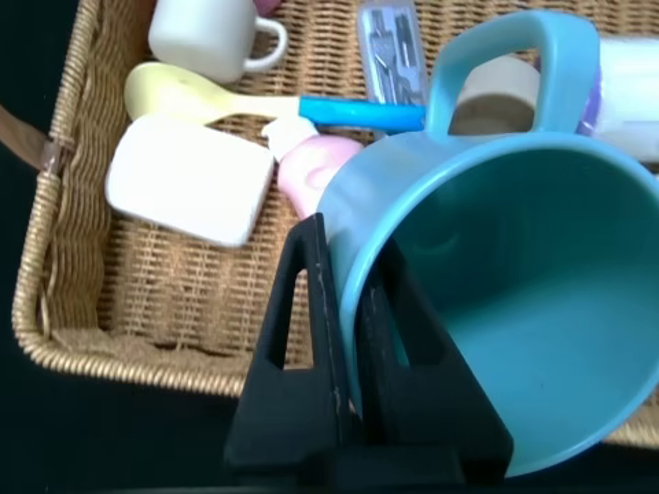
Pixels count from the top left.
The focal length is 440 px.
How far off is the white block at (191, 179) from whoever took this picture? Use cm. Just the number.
23.8
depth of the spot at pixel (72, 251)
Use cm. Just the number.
21.3
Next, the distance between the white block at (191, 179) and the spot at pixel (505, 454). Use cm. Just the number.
21.0
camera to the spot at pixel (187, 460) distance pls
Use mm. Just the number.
243
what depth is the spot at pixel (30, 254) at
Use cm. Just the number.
19.0
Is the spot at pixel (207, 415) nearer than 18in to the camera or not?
yes
